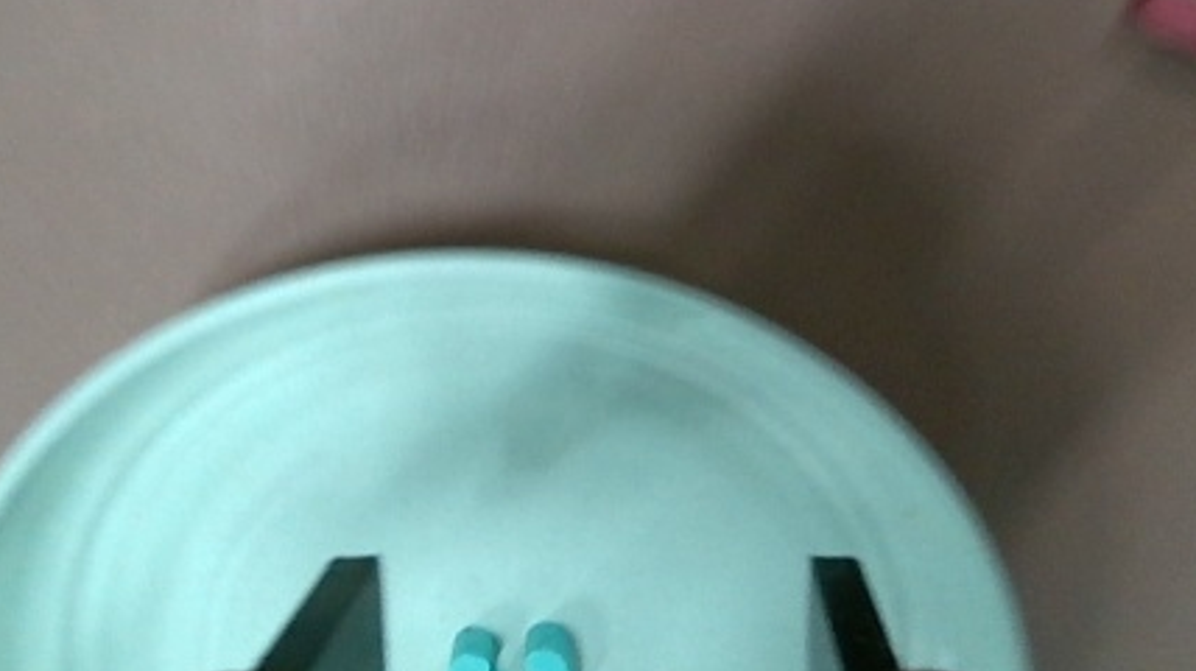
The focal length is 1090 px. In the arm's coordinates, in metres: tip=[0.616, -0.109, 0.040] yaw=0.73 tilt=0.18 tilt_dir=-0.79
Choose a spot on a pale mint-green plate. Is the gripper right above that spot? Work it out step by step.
Pale mint-green plate: at (588, 448)
Spot straight below the gripper: (604, 482)
Offset right in the picture ≈ -0.003 m
Offset up in the picture ≈ 0.007 m
Picture right, in the arm's axes = (cos(yaw), sin(yaw)) = (cos(0.73), sin(0.73)) = (0.745, 0.667)
Picture up, in the arm's axes = (-sin(yaw), cos(yaw)) = (-0.667, 0.745)
Move = offset right · picture right + offset up · picture up = -0.003 · (0.745, 0.667) + 0.007 · (-0.667, 0.745) = (-0.007, 0.003) m
New position = tip + move = (0.616, -0.109) + (-0.007, 0.003) = (0.609, -0.106) m
Distance to move = √((-0.007)² + 0.003²) = 0.008 m
Lined up (within 0.02 m)? 0.008 < 0.02, so yes
